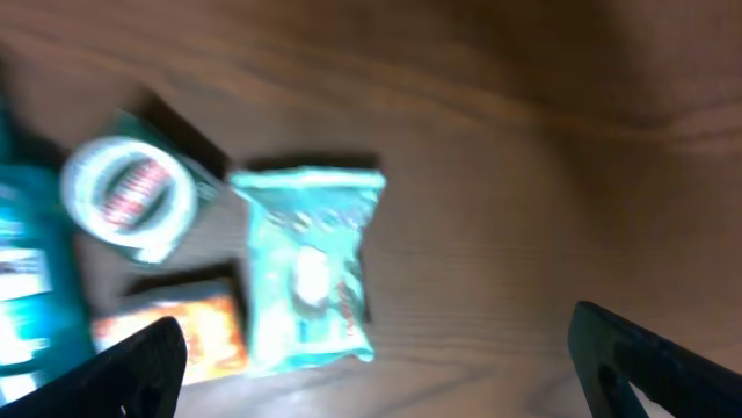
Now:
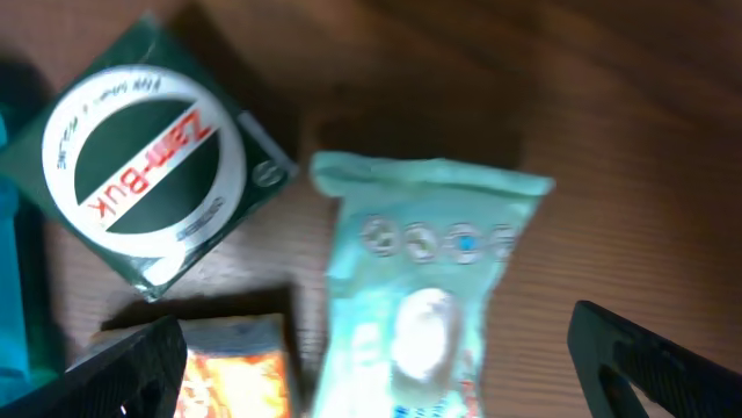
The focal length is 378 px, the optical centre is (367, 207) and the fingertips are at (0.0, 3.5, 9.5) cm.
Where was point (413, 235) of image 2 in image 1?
[296, 218]
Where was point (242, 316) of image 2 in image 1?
[205, 280]
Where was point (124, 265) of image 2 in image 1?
[130, 253]
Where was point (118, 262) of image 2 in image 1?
[126, 252]
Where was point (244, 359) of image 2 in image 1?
[205, 302]
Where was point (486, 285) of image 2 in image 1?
[349, 244]
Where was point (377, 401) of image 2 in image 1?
[287, 320]
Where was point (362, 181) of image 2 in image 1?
[262, 189]
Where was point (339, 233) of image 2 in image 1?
[252, 223]
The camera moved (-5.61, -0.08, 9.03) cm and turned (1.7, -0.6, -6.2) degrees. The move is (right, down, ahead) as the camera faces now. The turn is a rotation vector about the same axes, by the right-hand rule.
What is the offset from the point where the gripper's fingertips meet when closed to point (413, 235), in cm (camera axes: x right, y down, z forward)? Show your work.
Same point in image 1: (296, 218)
Lens distortion: small
With the camera's turn undone = (296, 218) rotated by (-1.7, 0.6, 6.2) degrees = (299, 222)
Parallax in x = 299 − 413 = -114 px
Pixels from centre = 299 − 367 = -68 px
Depth = (focal length × move right − pixels from centre × move ahead) ÷ parallax = (378 × (-5.61) − (-68) × 9.03) ÷ (-114) = (-2120.58 − (-614.04)) ÷ (-114) = -1506.54 ÷ (-114) = 13.2 cm
Right of the camera = (x − centre x) × depth ÷ focal length = (413 − 367) × 13.2 ÷ 378 = 1.6 cm
Down from the camera = (y − centre y) × depth ÷ focal length = (235 − 207) × 13.2 ÷ 378 = 1.0 cm
Offset = (right, down, depth) − fingertips = (1.6, 1.0, 13.2) − (0.0, 3.5, 9.5) = (1.6, -2.5, 3.7) cm
Would the fingertips close on that exact spot? no
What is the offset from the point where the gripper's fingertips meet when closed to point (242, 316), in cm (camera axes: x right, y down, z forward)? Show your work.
Same point in image 1: (205, 280)
Lens distortion: small
With the camera's turn undone = (205, 280) rotated by (-1.7, 0.6, 6.2) degrees = (201, 274)
Parallax in y = 274 − 316 = -42 px
Pixels from centre = 274 − 207 = 67 px
Depth = (focal length × move down − pixels from centre × move ahead) ÷ parallax = (378 × (-0.08) − 67 × 9.03) ÷ (-42) = (-30.24 − 605.01) ÷ (-42) = -635.25 ÷ (-42) = 15.1 cm
Right of the camera = (x − centre x) × depth ÷ focal length = (242 − 367) × 15.1 ÷ 378 = -5.0 cm
Down from the camera = (y − centre y) × depth ÷ focal length = (316 − 207) × 15.1 ÷ 378 = 4.4 cm
Offset = (right, down, depth) − fingertips = (-5.0, 4.4, 15.1) − (0.0, 3.5, 9.5) = (-5.0, 0.9, 5.6) cm
Would the fingertips close on that exact spot? no
